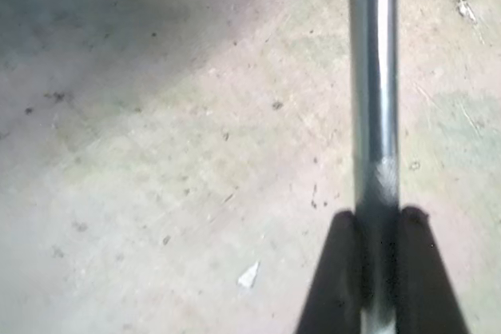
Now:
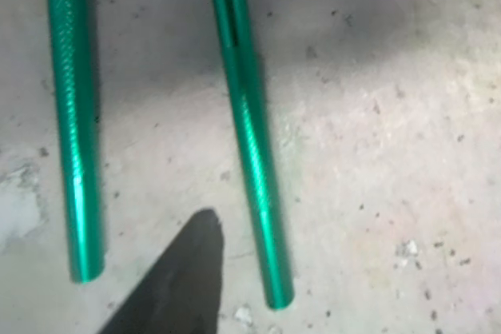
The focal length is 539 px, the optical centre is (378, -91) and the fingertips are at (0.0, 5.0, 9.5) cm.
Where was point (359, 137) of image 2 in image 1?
[48, 289]
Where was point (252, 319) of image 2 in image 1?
out of view
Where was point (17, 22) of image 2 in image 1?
out of view
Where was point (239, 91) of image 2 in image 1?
out of view
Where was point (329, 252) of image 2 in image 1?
out of view
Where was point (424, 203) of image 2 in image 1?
[149, 317]
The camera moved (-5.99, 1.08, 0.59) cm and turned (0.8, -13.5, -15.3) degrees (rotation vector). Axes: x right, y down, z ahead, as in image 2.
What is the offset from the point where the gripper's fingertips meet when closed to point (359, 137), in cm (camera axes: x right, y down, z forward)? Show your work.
In image 1: (48, 289)
Lens distortion: small
Corrected for the turn = (48, 289) rotated by (-0.8, 13.5, 15.3) degrees = (124, 180)
Parallax in x = 124 - 359 = -235 px
Pixels from centre = 124 - 378 = -254 px
Depth = (focal length · move right - pixels from centre · move ahead) / parallax = (539 · (-5.99) - (-254) · 0.59) / (-235) = (-3228.61 - (-149.86)) / (-235) = -3078.75 / (-235) = 13.1 cm
Right of the camera ≈ -0.5 cm
Down from the camera ≈ 5.1 cm
Offset = (right, down, depth) - fingertips = (-0.5, 5.1, 13.1) - (0.0, 5.0, 9.5) = (-0.5, 0.1, 3.6) cm
Between the fingers? no
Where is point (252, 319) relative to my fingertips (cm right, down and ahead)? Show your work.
In image 1: out of view, so can't triangulate
Depth by eye ≈ 13.7 cm
Right of the camera ≈ -3.2 cm
Down from the camera ≈ 9.7 cm
Offset = (right, down, depth) - fingertips = (-3.2, 9.7, 13.7) - (0.0, 5.0, 9.5) = (-3.2, 4.7, 4.2) cm
Between the fingers? no
